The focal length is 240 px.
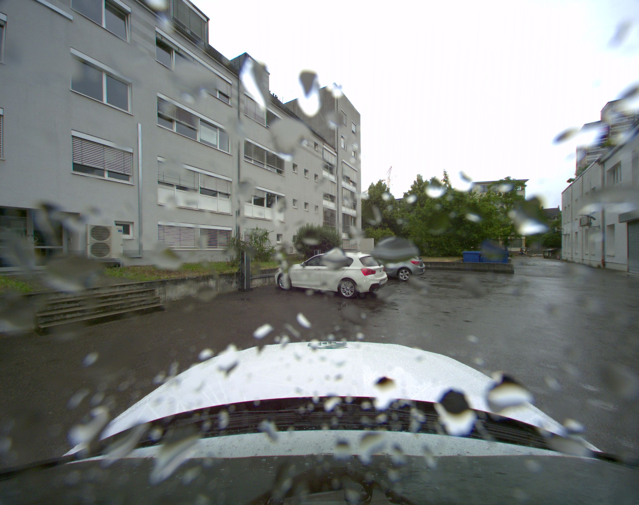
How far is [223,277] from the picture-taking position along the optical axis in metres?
8.38

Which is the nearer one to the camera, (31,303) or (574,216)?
(31,303)

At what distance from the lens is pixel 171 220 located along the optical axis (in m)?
12.0

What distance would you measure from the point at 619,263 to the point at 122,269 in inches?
1151

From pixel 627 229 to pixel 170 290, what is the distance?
83.7 feet

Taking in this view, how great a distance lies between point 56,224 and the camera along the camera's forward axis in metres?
11.2

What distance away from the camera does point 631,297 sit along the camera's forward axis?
7132 millimetres

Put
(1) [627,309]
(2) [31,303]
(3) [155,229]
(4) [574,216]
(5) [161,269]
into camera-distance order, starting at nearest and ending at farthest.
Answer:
(2) [31,303] → (1) [627,309] → (5) [161,269] → (3) [155,229] → (4) [574,216]

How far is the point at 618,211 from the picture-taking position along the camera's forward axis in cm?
1660

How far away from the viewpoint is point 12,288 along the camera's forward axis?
16.6 feet

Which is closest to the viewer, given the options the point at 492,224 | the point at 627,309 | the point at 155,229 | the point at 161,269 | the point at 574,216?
the point at 627,309

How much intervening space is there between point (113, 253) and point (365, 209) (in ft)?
119

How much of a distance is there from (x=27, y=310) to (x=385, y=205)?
130ft

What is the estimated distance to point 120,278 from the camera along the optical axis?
7.07 metres

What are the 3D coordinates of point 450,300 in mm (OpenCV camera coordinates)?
(3706, 1421, 7029)

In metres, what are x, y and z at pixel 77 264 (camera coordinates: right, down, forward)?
(-9.78, 0.54, 9.47)

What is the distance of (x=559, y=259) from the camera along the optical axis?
30.8 m

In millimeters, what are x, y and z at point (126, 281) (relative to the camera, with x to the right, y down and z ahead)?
(-5273, 808, 6393)

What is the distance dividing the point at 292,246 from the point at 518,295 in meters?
14.9

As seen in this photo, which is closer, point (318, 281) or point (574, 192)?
point (318, 281)

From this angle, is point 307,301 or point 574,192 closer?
point 307,301

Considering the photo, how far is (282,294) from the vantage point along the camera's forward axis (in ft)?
26.4

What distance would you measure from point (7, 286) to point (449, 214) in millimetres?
26103
